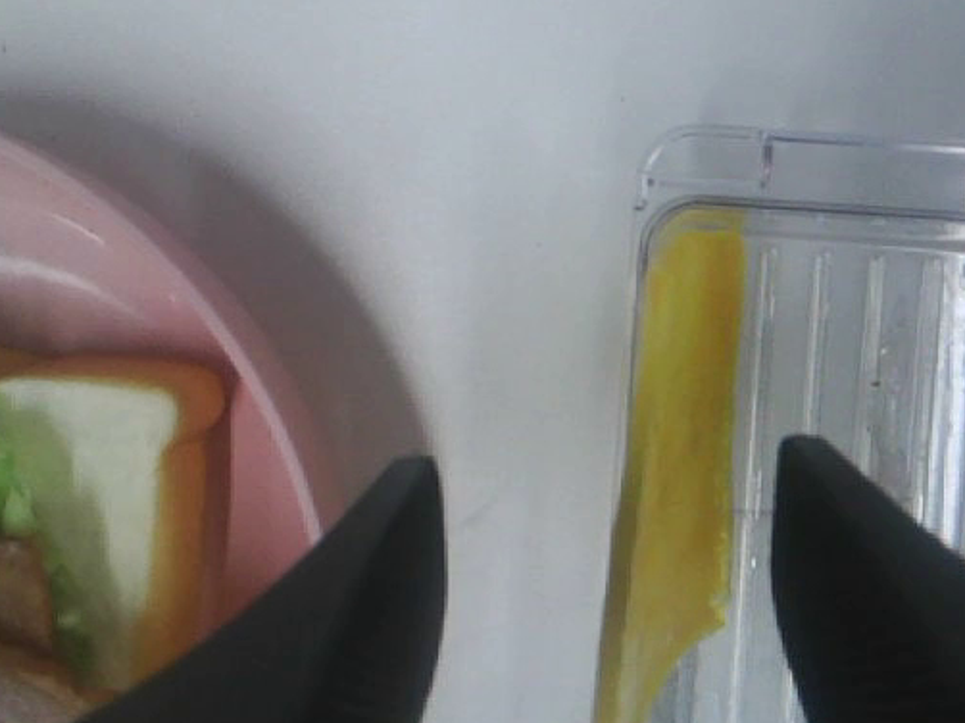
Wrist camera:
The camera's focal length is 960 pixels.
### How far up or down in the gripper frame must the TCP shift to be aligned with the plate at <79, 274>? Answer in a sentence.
The gripper's vertical error to the plate at <79, 274>, expressed in its own frame, is 0.6 cm up.

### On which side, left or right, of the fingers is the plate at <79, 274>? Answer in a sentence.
To center on the plate at <79, 274>, the arm must translate left.

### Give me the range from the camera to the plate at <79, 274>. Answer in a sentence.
The plate at <79, 274> sits 19.7 cm from the camera.

